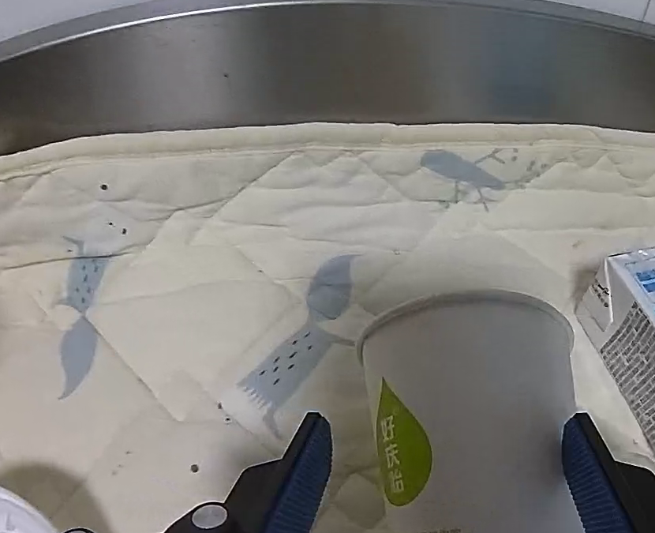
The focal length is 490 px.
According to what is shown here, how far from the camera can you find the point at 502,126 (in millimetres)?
208

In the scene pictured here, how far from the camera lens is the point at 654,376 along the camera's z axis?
150mm

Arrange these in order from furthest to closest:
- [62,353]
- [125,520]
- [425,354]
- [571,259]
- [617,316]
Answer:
1. [571,259]
2. [62,353]
3. [617,316]
4. [125,520]
5. [425,354]

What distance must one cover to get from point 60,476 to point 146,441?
0.137 feet

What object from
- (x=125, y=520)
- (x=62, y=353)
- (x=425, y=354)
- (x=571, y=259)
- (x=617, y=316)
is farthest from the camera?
(x=571, y=259)

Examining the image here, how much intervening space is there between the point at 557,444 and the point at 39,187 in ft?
0.71

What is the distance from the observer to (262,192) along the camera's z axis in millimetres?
216

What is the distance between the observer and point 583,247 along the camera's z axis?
22.7 centimetres

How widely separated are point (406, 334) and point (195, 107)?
13.3cm

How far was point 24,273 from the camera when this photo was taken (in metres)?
0.21

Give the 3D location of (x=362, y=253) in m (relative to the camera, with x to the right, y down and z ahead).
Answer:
(0.016, -0.006, 0.226)

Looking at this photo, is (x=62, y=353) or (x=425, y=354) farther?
(x=62, y=353)

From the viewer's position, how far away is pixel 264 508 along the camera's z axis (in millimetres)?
80

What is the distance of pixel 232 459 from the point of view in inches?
6.44

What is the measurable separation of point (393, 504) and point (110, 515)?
0.352 ft

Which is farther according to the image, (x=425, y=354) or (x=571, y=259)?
(x=571, y=259)

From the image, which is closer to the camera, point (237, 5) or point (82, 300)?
point (237, 5)

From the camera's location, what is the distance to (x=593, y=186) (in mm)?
224

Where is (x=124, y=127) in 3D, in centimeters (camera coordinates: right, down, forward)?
(-9.1, -6.0, 19.5)

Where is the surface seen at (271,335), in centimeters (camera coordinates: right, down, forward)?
(-2.4, 2.8, 19.9)

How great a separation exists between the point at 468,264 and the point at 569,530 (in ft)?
0.47

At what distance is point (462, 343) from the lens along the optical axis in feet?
0.40

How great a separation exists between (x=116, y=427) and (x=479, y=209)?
19.0cm
